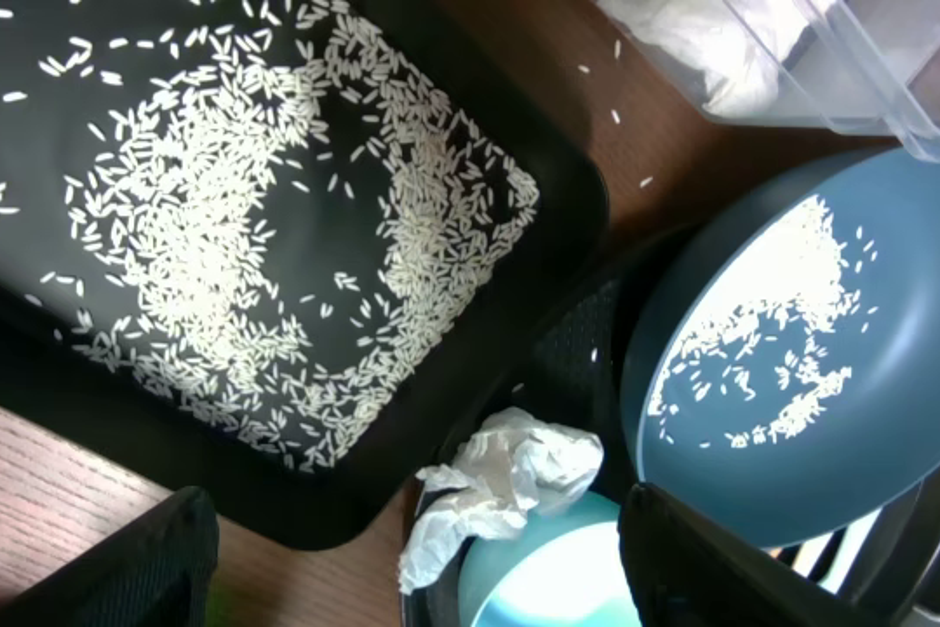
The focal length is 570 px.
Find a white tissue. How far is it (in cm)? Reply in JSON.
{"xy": [526, 464], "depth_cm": 24.0}
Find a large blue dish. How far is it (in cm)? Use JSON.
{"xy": [782, 490], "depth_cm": 30.0}
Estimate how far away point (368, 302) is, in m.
0.236
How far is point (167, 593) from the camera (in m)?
0.082
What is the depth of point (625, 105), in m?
0.243
